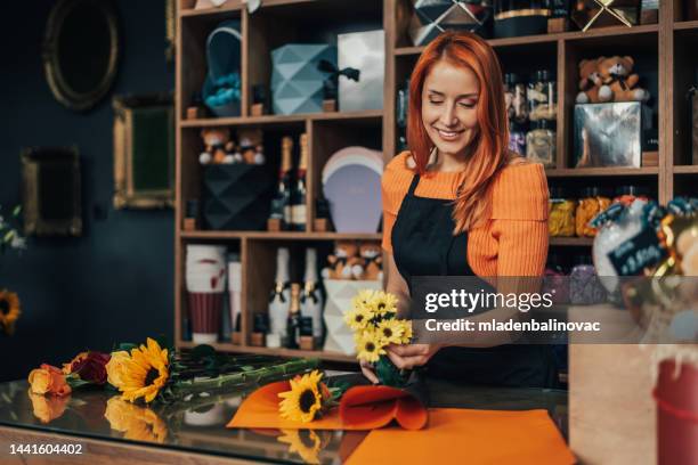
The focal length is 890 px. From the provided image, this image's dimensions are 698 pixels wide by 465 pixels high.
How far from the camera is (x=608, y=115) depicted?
3.10 m

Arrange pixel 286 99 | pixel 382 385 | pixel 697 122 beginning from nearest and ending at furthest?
pixel 382 385 → pixel 697 122 → pixel 286 99

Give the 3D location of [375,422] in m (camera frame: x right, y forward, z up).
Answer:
(0.04, 1.40, -0.30)

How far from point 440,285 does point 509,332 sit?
0.85ft

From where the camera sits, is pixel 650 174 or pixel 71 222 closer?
pixel 650 174

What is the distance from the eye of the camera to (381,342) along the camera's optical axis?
1.46 m

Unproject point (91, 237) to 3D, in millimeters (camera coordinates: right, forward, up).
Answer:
(-1426, 4910, -28)

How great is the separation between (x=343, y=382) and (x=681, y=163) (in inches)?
74.3

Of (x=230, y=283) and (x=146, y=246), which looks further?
(x=146, y=246)

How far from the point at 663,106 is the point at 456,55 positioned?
114cm

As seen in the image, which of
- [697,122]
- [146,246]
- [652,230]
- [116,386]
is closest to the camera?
[652,230]

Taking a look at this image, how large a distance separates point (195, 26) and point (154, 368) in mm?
2635

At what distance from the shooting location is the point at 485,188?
86.4 inches

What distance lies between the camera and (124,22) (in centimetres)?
473

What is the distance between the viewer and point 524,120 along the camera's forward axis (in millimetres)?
3230

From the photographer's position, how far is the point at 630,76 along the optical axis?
3133 millimetres

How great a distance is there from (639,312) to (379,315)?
0.45m

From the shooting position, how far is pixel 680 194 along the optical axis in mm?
3027

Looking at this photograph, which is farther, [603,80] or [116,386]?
[603,80]

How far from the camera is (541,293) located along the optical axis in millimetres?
2283

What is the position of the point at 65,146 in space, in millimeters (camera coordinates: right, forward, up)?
(-1590, 4969, 483)

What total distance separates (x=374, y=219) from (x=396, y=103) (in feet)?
1.57

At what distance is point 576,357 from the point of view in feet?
4.02
